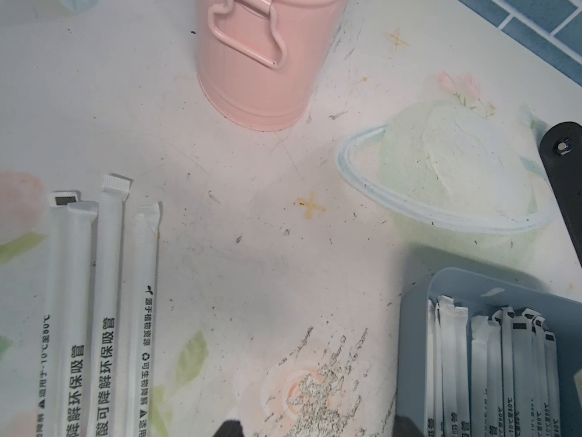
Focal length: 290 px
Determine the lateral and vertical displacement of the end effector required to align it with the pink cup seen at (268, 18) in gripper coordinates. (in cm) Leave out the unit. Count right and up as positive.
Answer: [-2.4, 12.1]
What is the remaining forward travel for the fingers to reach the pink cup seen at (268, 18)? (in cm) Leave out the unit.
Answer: 12.5
